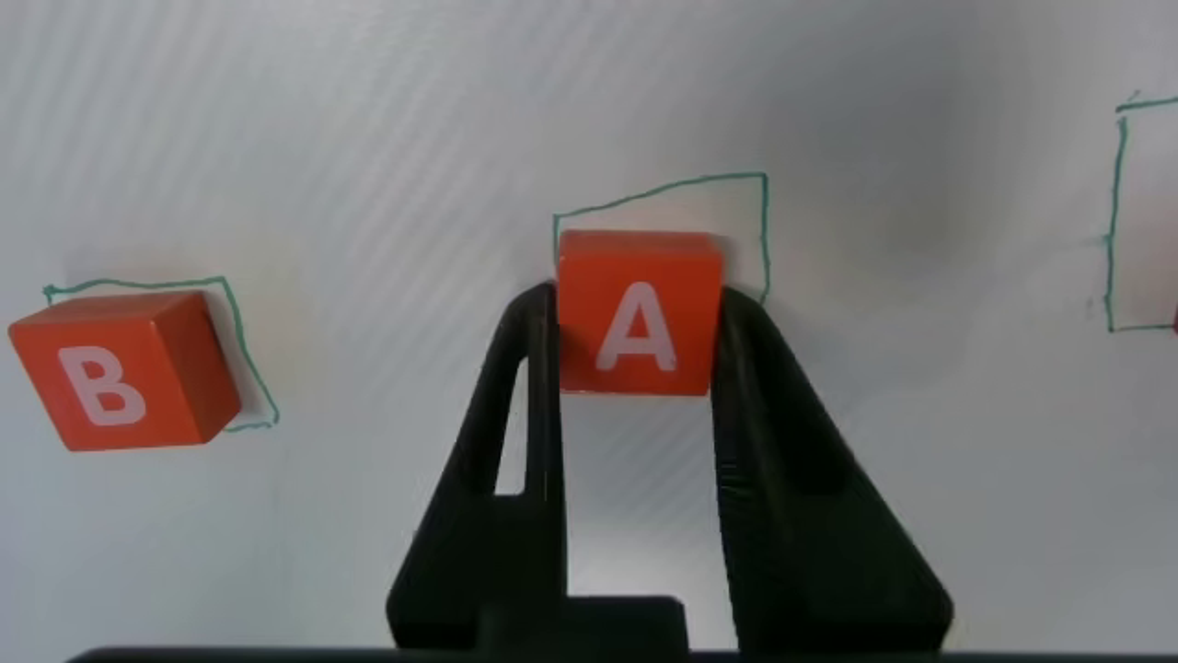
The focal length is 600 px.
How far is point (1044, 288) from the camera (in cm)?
12.1
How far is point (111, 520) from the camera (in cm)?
14.9
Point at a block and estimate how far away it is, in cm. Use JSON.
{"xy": [120, 352], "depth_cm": 11.4}
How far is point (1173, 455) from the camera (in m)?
0.137
